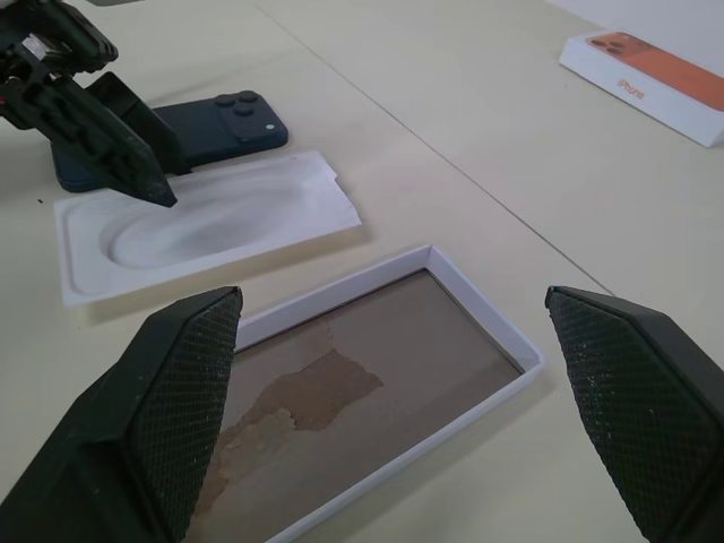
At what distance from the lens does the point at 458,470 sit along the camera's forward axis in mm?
178

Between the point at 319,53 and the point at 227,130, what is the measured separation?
6.88 inches

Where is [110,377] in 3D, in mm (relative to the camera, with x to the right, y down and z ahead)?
(-35, 15, 62)

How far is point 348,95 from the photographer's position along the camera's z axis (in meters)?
0.39

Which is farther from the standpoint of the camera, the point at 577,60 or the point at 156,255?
the point at 577,60

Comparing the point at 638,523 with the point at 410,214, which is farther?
the point at 410,214

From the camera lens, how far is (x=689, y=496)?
0.06 metres

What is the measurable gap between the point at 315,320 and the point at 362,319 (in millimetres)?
24

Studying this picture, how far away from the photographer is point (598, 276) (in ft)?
0.88

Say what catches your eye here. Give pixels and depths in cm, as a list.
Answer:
- slim navy-blue phone [217,127]: 33.1 cm

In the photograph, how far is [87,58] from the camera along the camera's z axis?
0.682 feet

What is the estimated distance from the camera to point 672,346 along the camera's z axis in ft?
0.22

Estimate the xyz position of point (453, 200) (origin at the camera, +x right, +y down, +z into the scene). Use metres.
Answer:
(0.066, -0.048, 0.305)

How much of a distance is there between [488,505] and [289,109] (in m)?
0.32

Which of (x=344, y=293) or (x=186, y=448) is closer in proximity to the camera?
(x=186, y=448)

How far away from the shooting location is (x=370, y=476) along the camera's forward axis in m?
0.17

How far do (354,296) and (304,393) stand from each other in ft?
0.20

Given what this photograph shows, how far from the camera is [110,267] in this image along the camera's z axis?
229 mm
